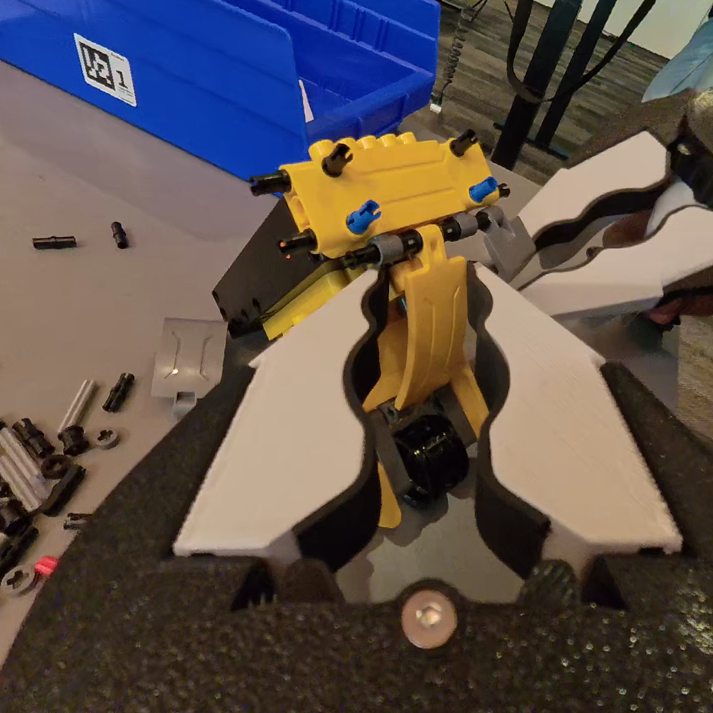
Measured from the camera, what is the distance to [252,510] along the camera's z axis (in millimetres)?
73

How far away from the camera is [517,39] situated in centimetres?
119.9

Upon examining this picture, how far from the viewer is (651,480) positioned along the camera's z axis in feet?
0.220

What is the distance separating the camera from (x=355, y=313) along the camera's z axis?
111 millimetres

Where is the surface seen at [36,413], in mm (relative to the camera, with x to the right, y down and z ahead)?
(-112, 18, 196)

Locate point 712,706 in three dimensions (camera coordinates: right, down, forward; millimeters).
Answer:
(35, 33, 43)

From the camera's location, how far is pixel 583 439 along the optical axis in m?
0.075

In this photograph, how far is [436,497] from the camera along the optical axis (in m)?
0.181

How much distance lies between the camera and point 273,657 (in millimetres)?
54

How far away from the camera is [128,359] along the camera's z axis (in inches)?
8.56

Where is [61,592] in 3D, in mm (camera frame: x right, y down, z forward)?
(-34, 28, 68)

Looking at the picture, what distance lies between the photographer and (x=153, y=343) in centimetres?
22.4
